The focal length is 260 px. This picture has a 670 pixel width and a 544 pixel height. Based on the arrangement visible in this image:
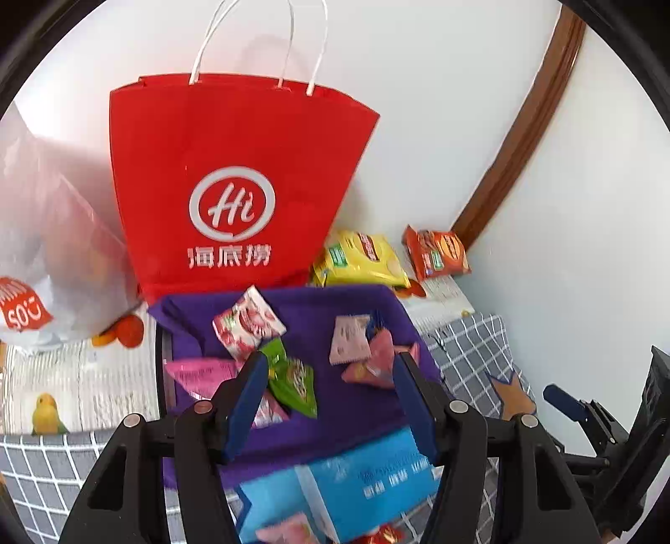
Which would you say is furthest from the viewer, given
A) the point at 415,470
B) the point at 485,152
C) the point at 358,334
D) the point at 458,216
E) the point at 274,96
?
the point at 458,216

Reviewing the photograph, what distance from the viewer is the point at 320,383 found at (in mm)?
299

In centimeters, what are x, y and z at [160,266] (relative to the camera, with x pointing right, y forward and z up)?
(-18.6, 23.6, 2.6)

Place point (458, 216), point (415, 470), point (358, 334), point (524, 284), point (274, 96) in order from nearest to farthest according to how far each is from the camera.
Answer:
point (274, 96) → point (415, 470) → point (358, 334) → point (524, 284) → point (458, 216)

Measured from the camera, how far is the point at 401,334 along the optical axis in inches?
14.33

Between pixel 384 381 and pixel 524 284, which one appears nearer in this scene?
pixel 384 381

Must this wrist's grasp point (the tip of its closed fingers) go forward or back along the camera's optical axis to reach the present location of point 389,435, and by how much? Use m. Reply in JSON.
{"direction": "forward", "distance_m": 0.100}

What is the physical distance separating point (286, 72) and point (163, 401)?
383mm

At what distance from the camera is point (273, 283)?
32.7cm

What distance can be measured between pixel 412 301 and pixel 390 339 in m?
0.175

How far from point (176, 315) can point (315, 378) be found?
18.4cm

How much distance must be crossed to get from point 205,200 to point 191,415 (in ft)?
0.644

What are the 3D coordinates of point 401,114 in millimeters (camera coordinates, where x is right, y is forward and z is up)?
(109, 317, 271)

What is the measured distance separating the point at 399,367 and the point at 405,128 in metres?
0.388

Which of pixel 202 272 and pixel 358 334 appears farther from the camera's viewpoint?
pixel 358 334

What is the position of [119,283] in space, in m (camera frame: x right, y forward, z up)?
(-0.253, 0.233, 0.009)

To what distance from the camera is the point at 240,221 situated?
240 mm

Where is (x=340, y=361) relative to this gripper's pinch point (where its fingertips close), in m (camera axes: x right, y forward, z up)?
(0.013, 0.186, -0.054)

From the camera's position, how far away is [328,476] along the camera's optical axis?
0.599 feet

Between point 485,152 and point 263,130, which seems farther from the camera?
point 485,152

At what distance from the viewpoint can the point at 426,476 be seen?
20.1 cm

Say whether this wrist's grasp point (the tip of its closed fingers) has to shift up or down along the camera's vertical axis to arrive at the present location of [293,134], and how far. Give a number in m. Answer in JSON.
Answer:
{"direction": "up", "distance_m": 0.164}

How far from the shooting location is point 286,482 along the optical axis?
0.210 m

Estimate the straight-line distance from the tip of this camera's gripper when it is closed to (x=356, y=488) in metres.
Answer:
0.151

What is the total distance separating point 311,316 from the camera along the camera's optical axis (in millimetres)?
356

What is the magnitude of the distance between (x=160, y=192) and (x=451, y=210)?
60.6cm

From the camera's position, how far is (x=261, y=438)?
23.1 centimetres
